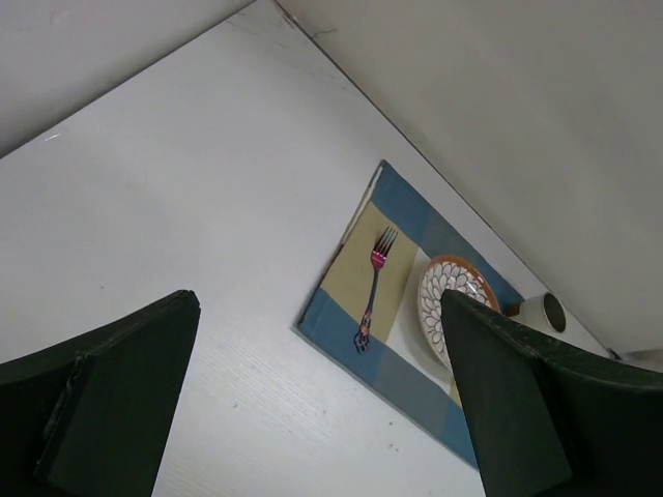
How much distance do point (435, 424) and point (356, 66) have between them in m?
0.62

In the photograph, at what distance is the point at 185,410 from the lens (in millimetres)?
401

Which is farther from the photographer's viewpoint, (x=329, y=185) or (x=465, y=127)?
(x=465, y=127)

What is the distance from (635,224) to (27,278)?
93.7 centimetres

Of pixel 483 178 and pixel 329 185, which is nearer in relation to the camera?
pixel 329 185

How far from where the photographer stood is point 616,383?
62 mm

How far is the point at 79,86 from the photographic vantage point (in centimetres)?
44.4

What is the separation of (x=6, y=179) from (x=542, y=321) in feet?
2.55

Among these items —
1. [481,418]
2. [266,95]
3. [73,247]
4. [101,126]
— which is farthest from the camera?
[266,95]

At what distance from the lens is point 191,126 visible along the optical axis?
51.2cm

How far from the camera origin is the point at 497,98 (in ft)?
2.28

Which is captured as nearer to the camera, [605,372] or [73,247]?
[605,372]

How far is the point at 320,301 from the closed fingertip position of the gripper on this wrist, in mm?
385

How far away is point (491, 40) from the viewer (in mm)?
635

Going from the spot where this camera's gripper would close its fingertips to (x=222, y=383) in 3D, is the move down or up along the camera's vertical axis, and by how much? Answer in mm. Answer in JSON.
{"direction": "down", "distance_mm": 121}

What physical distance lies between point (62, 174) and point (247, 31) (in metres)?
0.38

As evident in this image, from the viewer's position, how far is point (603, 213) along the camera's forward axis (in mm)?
768

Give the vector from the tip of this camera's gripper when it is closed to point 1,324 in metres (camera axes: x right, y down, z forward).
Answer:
(-0.276, 0.043, 0.191)

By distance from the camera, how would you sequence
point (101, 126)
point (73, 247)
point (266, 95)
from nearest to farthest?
point (73, 247)
point (101, 126)
point (266, 95)

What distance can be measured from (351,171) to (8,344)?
0.49m

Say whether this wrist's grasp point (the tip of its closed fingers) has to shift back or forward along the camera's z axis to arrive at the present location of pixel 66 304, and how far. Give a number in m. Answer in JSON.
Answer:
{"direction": "forward", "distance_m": 0.222}

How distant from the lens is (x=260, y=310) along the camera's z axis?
1.584ft

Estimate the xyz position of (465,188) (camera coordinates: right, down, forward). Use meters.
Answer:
(0.275, -0.137, 0.846)

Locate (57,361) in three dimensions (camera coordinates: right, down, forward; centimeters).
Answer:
(-5.6, 2.2, 8.1)

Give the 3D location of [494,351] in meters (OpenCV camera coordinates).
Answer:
(0.040, 0.025, 0.102)

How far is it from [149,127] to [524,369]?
1.647 feet

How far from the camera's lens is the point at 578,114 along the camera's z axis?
66.1cm
